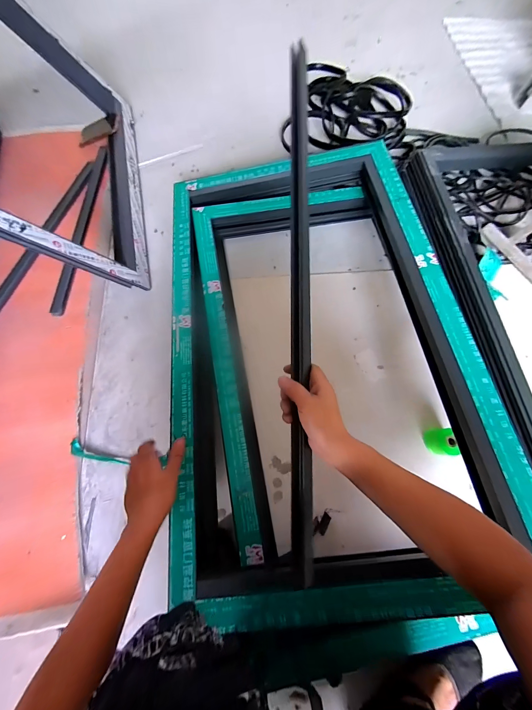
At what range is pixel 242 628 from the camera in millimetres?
393

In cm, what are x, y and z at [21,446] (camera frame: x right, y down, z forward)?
(-52.0, 19.4, 58.5)

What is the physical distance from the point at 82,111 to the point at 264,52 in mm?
900

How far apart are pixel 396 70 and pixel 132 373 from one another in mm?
1537

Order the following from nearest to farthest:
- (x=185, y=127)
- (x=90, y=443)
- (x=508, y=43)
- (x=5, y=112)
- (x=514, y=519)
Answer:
(x=514, y=519)
(x=90, y=443)
(x=185, y=127)
(x=508, y=43)
(x=5, y=112)

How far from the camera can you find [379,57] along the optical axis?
115.2 cm

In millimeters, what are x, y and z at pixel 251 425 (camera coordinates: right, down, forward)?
(-31, 149, 581)

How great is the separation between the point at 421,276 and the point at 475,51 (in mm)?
1308

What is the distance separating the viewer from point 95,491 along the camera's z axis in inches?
22.47

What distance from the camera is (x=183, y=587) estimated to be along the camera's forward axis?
41.6 cm

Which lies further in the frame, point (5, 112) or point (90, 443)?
point (5, 112)

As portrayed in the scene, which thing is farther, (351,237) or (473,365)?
(351,237)

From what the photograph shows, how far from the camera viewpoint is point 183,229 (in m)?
0.701

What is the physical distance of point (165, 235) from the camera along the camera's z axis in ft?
2.590

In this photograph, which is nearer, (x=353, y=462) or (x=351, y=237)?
(x=353, y=462)

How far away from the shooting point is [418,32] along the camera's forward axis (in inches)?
44.33

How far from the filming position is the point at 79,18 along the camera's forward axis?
1113 mm

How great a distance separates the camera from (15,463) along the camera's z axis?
57.1 centimetres

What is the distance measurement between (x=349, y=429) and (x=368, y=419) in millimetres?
47

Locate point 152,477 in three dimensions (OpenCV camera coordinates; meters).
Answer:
(-0.167, 0.179, 0.403)

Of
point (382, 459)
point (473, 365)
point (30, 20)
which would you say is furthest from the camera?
point (30, 20)

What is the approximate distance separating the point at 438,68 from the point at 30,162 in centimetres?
154.3

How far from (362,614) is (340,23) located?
1.989 meters
